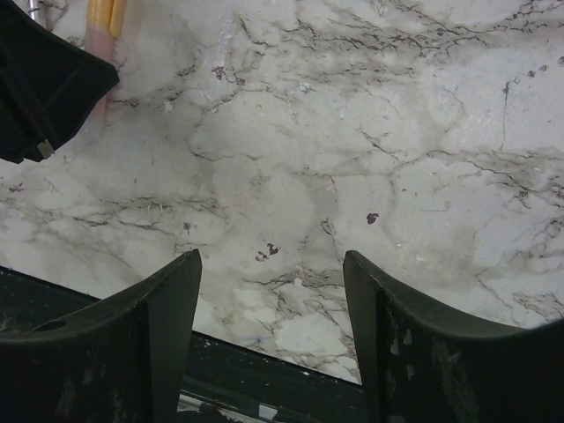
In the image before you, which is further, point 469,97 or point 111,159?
point 111,159

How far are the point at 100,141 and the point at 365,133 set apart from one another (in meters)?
0.202

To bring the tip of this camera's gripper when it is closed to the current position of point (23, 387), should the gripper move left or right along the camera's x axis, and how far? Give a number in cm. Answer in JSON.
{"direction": "left", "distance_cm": 3.6}

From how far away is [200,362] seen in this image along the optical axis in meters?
0.305

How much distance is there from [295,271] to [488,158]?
16.1 cm

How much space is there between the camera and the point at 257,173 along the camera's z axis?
0.848ft

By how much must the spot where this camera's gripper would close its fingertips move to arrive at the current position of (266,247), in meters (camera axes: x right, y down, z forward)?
(-0.008, 0.006, 0.122)

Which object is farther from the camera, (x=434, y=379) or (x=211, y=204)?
(x=211, y=204)

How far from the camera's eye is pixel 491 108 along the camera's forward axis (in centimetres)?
22.9

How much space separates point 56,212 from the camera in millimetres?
287

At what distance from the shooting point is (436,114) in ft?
0.768

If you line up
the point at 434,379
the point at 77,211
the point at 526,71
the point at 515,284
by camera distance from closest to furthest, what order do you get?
the point at 434,379, the point at 526,71, the point at 515,284, the point at 77,211

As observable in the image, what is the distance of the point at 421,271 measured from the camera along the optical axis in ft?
0.855

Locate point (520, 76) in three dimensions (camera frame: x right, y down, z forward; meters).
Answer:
(0.154, -0.090, 0.223)

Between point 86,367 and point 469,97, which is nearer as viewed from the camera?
point 86,367

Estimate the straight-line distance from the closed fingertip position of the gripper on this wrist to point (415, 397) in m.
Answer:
0.087

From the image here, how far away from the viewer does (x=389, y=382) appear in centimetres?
8.5

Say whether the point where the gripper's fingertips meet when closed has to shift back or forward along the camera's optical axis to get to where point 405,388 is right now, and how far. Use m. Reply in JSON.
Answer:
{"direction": "back", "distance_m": 0.075}

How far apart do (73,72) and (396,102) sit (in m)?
0.206

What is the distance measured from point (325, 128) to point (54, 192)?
0.746 ft

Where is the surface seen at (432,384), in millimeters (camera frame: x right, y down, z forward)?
(27, 31, 62)

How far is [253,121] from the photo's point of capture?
0.820ft

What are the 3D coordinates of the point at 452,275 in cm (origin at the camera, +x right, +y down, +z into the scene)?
(12.6, 4.6, 25.8)

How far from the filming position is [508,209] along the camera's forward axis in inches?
9.55

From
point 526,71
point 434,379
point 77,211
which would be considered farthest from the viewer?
point 77,211

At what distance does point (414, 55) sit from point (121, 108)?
0.703ft

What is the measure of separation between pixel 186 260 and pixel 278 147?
0.141 metres
